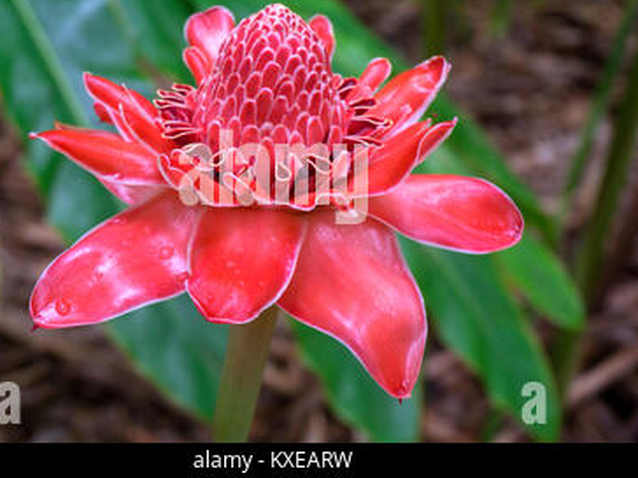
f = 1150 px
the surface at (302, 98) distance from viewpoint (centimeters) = 35.6
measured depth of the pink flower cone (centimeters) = 35.3
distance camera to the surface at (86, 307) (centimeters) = 32.4
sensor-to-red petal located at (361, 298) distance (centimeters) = 33.2
